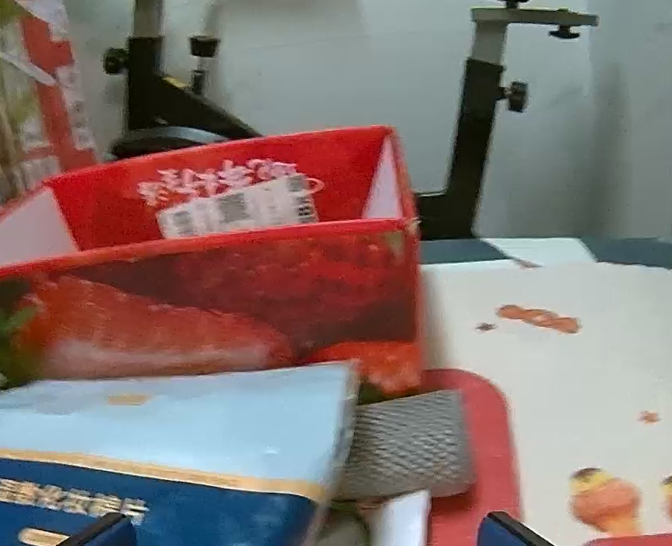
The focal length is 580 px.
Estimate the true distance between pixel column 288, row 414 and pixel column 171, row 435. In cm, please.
4.1

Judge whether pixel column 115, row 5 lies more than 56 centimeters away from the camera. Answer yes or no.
yes

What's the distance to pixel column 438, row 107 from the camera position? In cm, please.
116.0

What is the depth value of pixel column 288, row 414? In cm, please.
19.6

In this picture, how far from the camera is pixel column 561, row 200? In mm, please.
1201

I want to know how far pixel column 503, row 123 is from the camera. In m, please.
1.161

